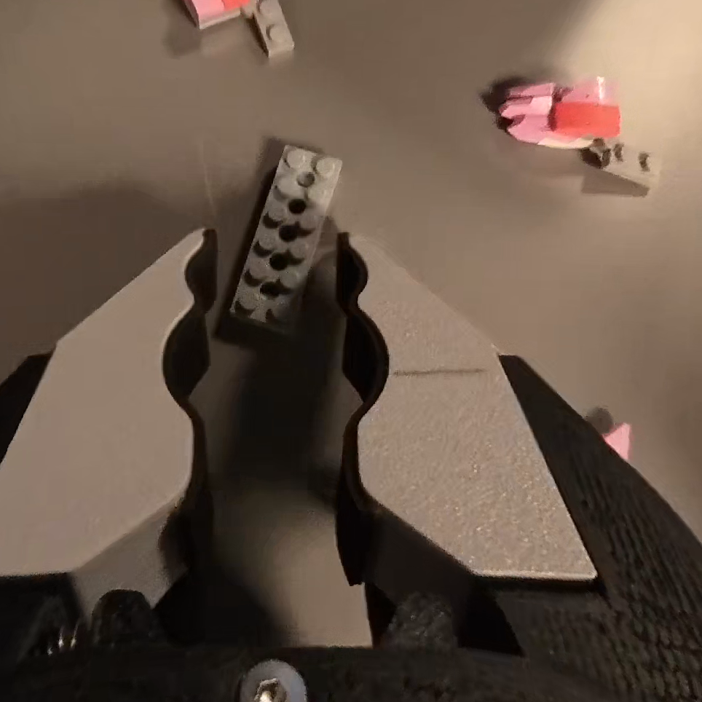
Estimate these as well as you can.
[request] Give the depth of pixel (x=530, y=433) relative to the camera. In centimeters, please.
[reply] 8.6
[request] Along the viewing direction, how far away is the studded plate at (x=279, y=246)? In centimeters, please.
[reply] 14.7
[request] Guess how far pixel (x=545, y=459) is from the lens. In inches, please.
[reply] 3.2
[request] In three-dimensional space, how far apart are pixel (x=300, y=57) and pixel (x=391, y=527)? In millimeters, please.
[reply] 142
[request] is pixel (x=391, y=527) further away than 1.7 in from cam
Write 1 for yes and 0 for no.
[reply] 1
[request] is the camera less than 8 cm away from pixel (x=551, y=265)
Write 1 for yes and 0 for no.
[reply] 0
